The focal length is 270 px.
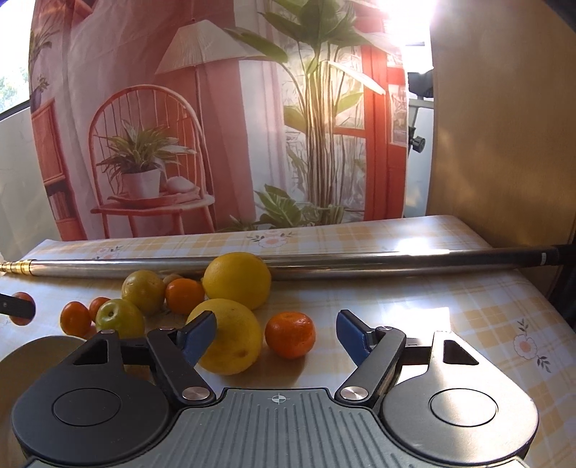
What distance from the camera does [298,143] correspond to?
59.4cm

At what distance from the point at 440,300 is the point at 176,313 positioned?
0.261 m

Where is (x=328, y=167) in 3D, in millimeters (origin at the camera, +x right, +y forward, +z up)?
(122, 609, 201)

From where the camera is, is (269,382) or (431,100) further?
(431,100)

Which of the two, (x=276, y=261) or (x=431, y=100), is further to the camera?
(x=431, y=100)

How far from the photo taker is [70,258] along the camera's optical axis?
1.262 feet

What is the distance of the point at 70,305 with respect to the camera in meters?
0.214

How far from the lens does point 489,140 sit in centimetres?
31.5

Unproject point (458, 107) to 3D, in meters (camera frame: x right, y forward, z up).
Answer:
(0.316, 0.337, 0.252)

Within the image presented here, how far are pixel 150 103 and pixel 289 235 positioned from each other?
538 millimetres

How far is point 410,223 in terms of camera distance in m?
0.391

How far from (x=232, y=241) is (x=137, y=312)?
196 millimetres

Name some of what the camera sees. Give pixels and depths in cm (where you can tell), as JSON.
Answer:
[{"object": "mandarin", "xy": [290, 335], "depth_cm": 18.5}, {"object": "white plate", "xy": [34, 351]}, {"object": "brown panel", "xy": [504, 126]}]

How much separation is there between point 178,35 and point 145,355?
0.718 meters

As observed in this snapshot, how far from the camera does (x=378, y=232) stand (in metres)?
0.376

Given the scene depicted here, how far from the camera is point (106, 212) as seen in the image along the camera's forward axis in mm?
762

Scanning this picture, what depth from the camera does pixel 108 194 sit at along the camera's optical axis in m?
0.727

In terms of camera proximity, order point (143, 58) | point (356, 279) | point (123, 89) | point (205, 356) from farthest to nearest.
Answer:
1. point (123, 89)
2. point (143, 58)
3. point (356, 279)
4. point (205, 356)
